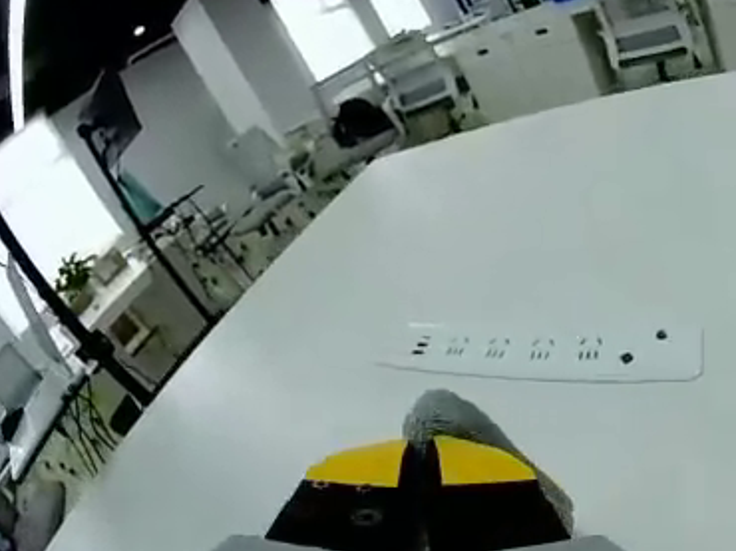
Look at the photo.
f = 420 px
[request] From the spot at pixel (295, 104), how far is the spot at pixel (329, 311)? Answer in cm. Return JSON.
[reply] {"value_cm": 426.8}
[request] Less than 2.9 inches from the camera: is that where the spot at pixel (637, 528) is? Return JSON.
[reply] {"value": false}
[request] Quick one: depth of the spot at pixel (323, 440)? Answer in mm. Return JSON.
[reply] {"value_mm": 383}
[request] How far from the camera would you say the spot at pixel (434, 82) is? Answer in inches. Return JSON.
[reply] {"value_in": 99.7}
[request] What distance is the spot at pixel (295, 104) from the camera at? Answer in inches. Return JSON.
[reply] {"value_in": 169.9}
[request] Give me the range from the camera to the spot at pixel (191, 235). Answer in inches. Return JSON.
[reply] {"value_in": 87.4}
